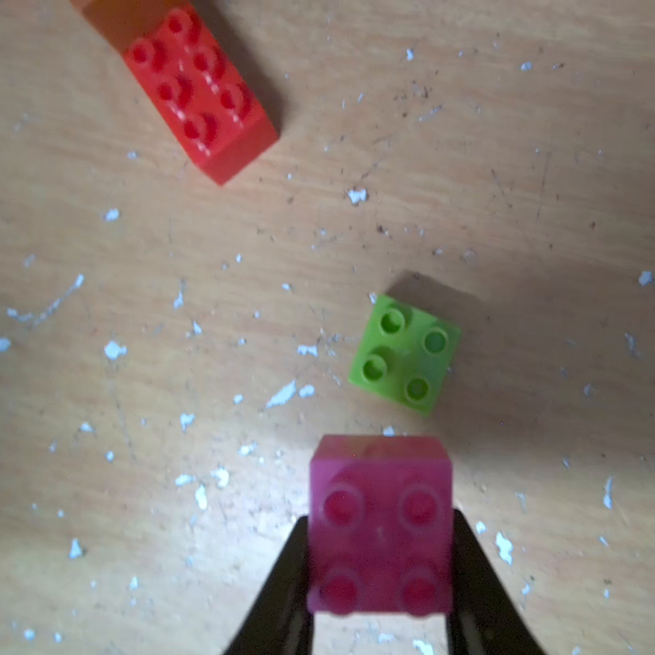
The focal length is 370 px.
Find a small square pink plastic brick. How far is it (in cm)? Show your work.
Position in the image: (380, 481)
Opposite edges: (309, 524), (452, 527)
Apparent size = sqrt((452 - 309)**2 + (527 - 524)**2) = 143 px
True size ~ 3.1 cm
Distance = focal length * true size / apparent size = 370 * 3.1 / 143 = 8.0 cm
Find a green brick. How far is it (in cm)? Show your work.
Position in the image: (410, 342)
Opposite edges: (386, 397), (422, 311)
Apparent size = sqrt((422 - 386)**2 + (397 - 311)**2) = 93 px
True size ~ 3.1 cm
Distance = focal length * true size / apparent size = 370 * 3.1 / 93 = 12.3 cm
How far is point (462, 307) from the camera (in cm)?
14.7
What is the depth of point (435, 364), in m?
0.13
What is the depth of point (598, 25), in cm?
14.7
